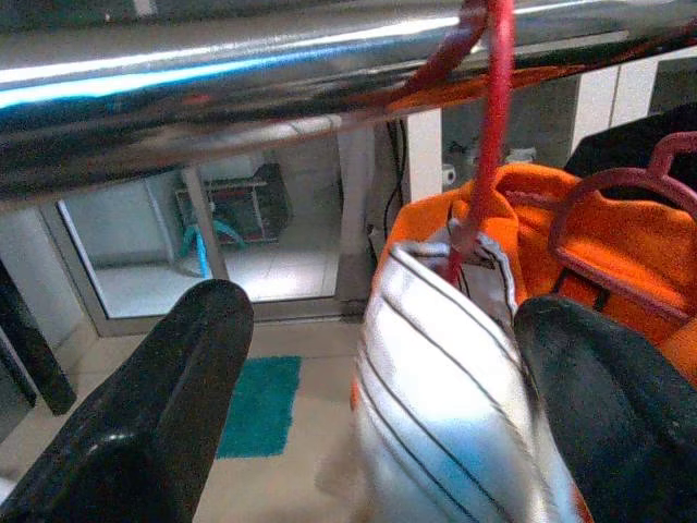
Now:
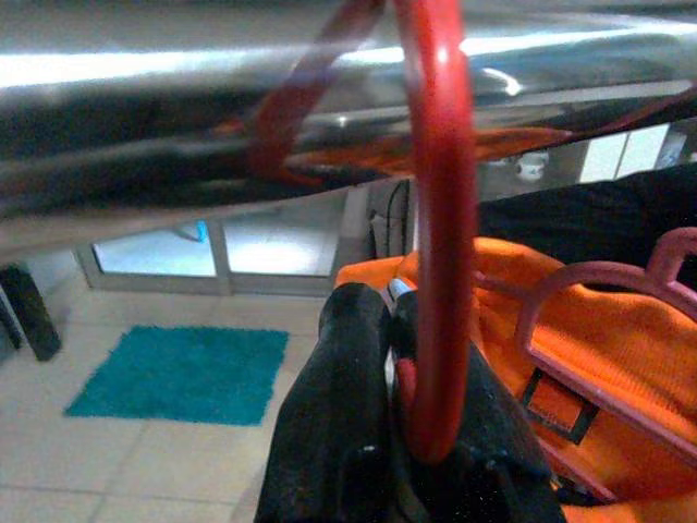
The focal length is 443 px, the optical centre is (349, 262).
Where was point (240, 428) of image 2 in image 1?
[263, 460]
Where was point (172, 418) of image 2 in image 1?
hidden
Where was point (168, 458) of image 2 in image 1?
hidden
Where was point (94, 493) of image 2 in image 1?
out of view
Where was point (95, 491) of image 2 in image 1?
out of view
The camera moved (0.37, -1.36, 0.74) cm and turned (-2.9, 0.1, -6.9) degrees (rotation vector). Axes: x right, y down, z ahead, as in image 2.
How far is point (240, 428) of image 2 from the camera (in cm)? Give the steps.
In image 1: (263, 460)
Lens distortion: small
Corrected for the turn = (263, 460) rotated by (2.9, -0.1, 6.9) degrees = (243, 422)
Parallax in y = 422 - 428 = -6 px, too small to triangulate
Depth: about 98.4 cm
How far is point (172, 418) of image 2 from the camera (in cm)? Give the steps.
In image 1: hidden, so can't triangulate
Depth: about 101.3 cm
